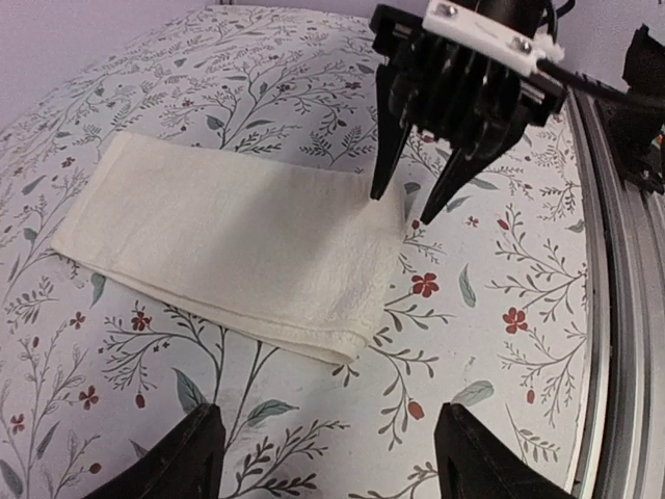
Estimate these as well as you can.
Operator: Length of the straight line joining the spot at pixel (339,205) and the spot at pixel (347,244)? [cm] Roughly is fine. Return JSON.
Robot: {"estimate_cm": 4}
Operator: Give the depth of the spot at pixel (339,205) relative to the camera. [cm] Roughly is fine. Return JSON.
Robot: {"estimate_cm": 25}
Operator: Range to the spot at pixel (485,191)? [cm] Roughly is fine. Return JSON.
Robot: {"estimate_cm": 26}
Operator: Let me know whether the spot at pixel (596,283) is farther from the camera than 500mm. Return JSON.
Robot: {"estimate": false}
